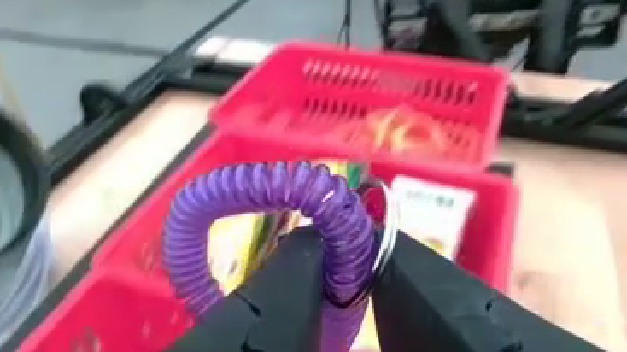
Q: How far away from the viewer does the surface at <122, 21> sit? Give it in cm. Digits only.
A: 353
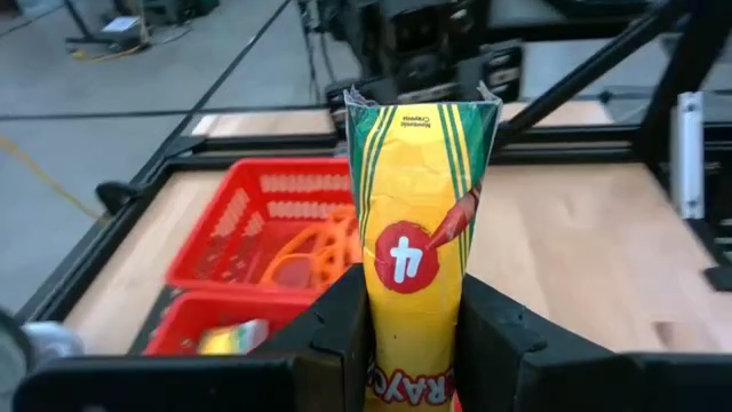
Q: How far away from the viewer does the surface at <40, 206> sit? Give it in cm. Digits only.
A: 212
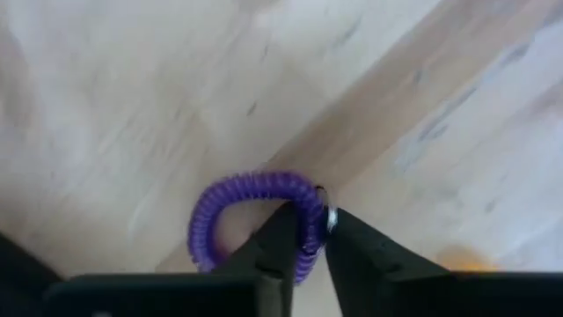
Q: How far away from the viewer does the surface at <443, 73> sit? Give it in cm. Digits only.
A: 10
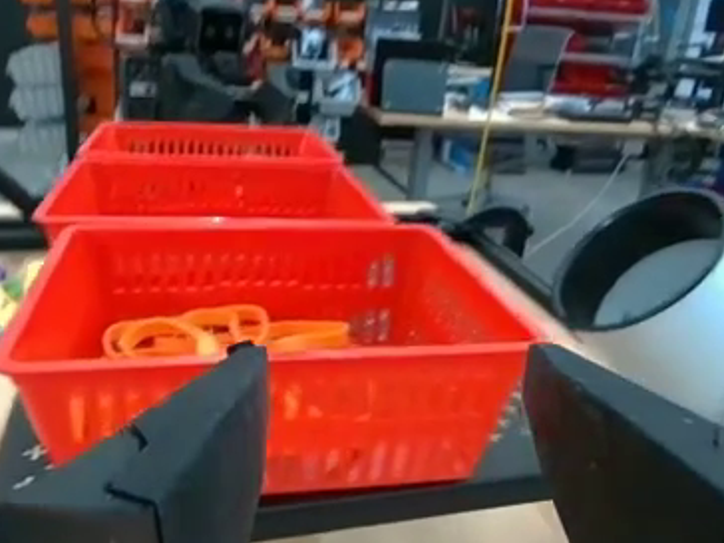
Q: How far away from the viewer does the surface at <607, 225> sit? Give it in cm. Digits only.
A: 43
